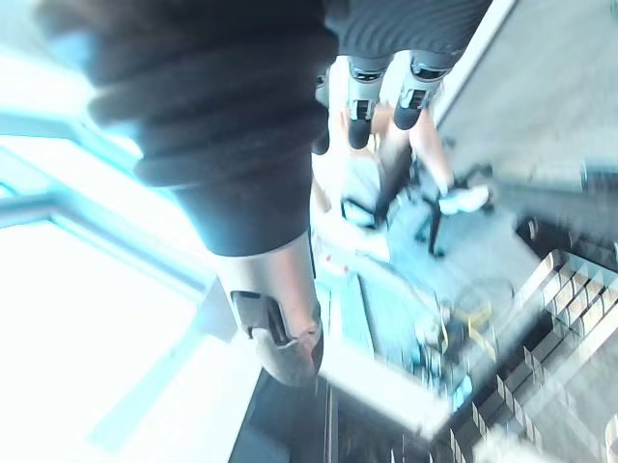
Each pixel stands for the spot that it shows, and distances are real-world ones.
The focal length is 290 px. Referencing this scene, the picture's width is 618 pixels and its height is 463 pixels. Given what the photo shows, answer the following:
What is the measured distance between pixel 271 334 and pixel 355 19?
3.68 inches

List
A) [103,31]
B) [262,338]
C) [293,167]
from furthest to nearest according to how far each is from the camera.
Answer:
[262,338] → [293,167] → [103,31]

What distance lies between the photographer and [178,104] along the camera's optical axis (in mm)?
42

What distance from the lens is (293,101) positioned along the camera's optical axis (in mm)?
51

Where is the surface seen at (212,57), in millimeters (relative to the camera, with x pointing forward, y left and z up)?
(41, 13, 26)

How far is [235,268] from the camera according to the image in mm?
74

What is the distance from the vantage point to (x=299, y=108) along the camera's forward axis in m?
0.051

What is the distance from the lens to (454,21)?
67 millimetres

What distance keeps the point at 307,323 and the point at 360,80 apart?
132 mm

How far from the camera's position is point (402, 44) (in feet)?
0.248

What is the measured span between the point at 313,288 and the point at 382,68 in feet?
0.399

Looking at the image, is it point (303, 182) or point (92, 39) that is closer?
point (92, 39)

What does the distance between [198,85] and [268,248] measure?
0.038m

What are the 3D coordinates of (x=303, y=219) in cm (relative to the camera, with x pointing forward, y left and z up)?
(6.4, 0.0, 0.5)

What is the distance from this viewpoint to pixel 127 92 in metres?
0.040

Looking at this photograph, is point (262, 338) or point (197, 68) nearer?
point (197, 68)

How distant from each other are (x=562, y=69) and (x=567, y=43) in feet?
0.312

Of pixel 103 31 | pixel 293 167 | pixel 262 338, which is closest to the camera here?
pixel 103 31

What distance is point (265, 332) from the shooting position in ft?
0.339

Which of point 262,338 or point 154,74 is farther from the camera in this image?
point 262,338

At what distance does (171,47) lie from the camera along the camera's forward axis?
0.037 m

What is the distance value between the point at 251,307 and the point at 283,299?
0.011 meters

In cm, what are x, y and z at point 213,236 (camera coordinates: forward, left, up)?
(6.2, 1.9, 0.1)
